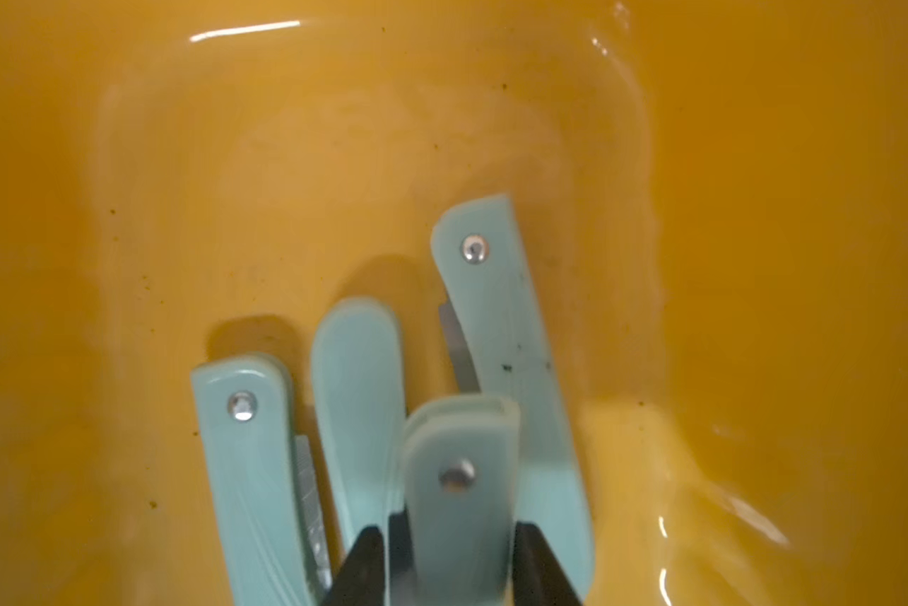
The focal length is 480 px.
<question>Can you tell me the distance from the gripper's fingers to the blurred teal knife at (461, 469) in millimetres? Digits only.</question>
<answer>25</answer>
